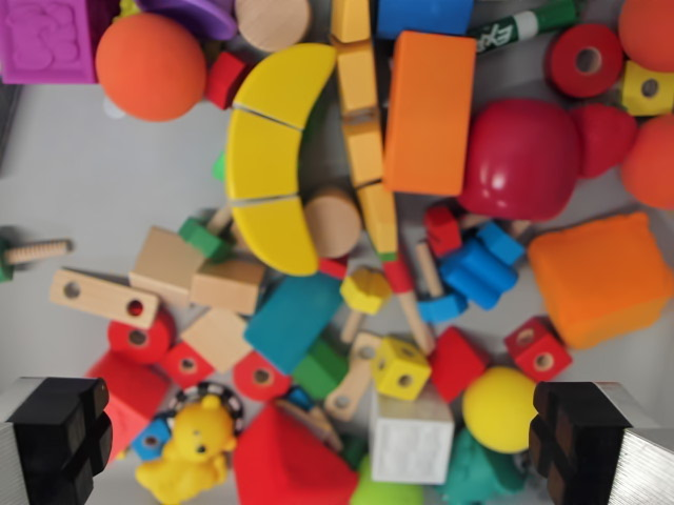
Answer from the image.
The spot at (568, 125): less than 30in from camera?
yep
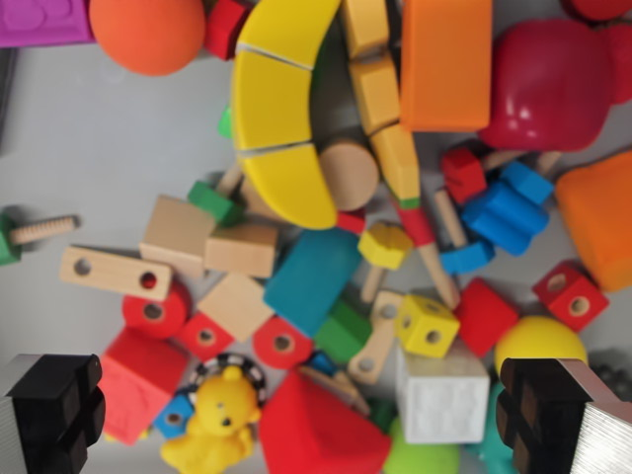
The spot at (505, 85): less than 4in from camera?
nope
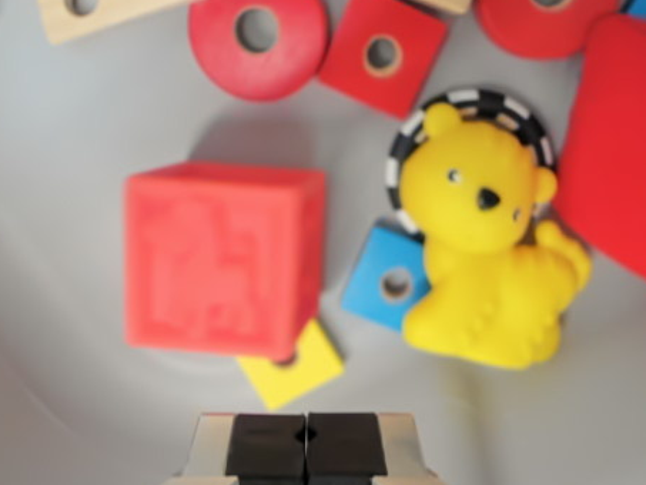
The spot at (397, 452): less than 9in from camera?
yep
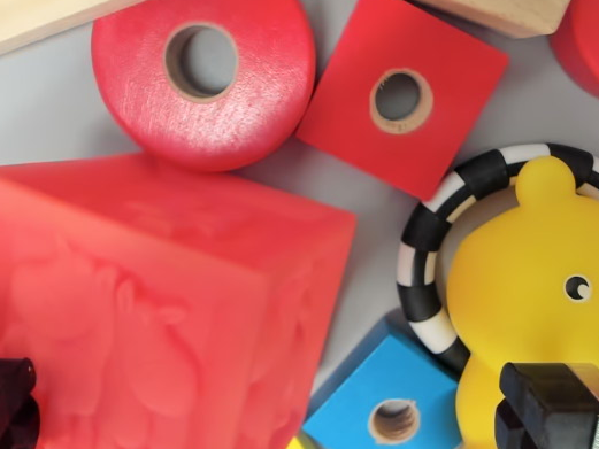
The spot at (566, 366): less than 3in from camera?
nope
